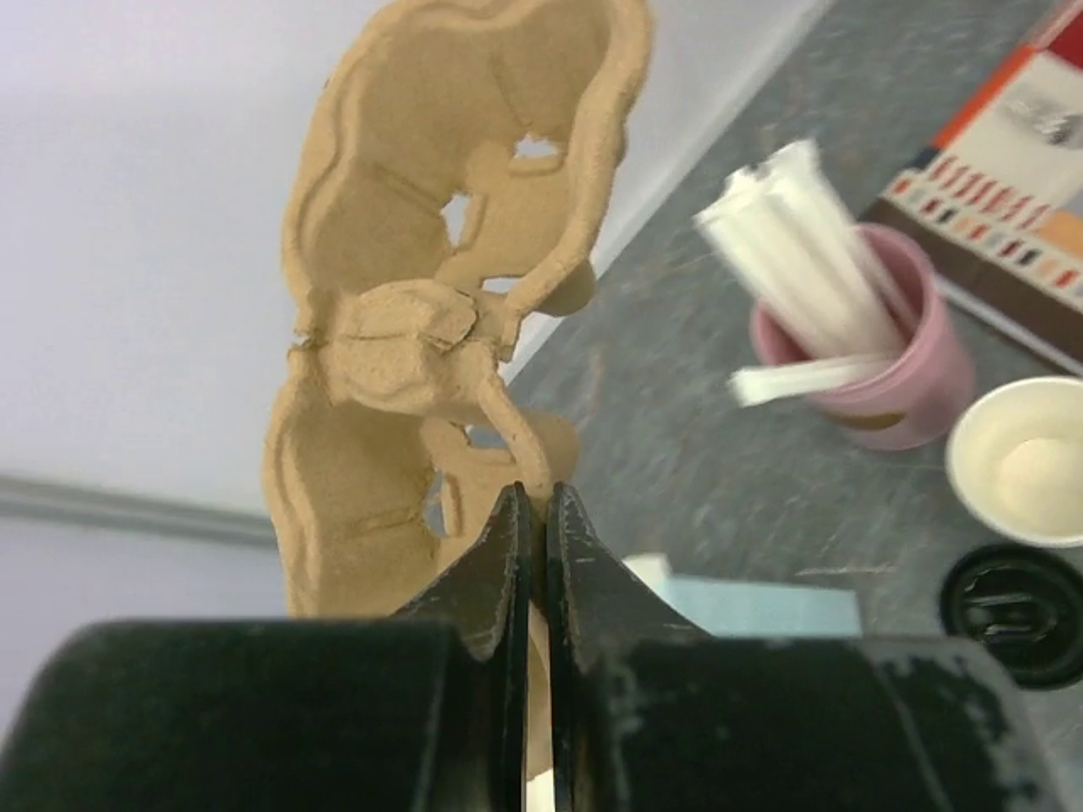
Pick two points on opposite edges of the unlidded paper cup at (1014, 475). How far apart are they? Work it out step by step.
Real span ≈ 8.5 cm
Edge pixels: (1014, 383), (1014, 538)
Apparent span = 538 - 383 = 155 px
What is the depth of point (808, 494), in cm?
52.9
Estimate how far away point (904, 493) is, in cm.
48.6
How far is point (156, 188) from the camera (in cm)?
50.0
